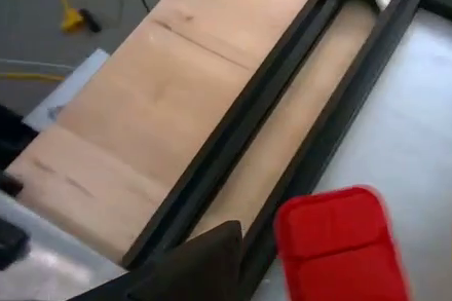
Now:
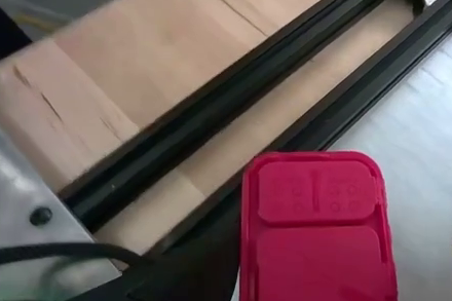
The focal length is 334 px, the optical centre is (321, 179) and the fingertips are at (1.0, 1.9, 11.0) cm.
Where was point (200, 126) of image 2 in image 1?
[217, 174]
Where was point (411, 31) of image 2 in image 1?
[377, 35]
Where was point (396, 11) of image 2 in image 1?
[356, 16]
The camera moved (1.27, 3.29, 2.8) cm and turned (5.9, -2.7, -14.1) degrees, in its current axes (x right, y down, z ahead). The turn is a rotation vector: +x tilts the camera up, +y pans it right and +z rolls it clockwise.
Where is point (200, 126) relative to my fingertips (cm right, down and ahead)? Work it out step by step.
Same point in image 1: (217, 174)
Lens distortion: small
With the camera's turn undone = (217, 174) rotated by (-5.9, 2.7, 14.1) degrees = (234, 185)
Parallax in y = 185 - 126 = 59 px
Pixels from centre = 185 - 179 = 6 px
Depth = (focal length * move down - pixels from centre * move ahead) / parallax = (334 * 3.29 - 6 * 2.8) / 59 = (1098.86 - 16.8) / 59 = 1082.06 / 59 = 18.3 cm
Right of the camera = (x - centre x) * depth / focal length = (200 - 321) * 18.3 / 334 = -6.6 cm
Down from the camera = (y - centre y) * depth / focal length = (126 - 179) * 18.3 / 334 = -2.9 cm
Offset = (right, down, depth) - fingertips = (-6.6, -2.9, 18.3) - (1.0, 1.9, 11.0) = (-7.6, -4.8, 7.3) cm
Is that point where the fingertips would close? no
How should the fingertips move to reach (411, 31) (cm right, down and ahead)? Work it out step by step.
Same point in image 1: (377, 35)
Lens distortion: small
With the camera's turn undone = (377, 35) rotated by (-5.9, 2.7, 14.1) degrees = (419, 92)
Parallax in y = 92 - 31 = 61 px
Pixels from centre = 92 - 179 = -87 px
Depth = (focal length * move down - pixels from centre * move ahead) / parallax = (334 * 3.29 - (-87) * 2.8) / 61 = (1098.86 - (-243.6)) / 61 = 1342.46 / 61 = 22.0 cm
Right of the camera = (x - centre x) * depth / focal length = (411 - 321) * 22.0 / 334 = 5.9 cm
Down from the camera = (y - centre y) * depth / focal length = (31 - 179) * 22.0 / 334 = -9.7 cm
Offset = (right, down, depth) - fingertips = (5.9, -9.7, 22.0) - (1.0, 1.9, 11.0) = (4.9, -11.6, 11.0) cm
Is that point where the fingertips would close? no
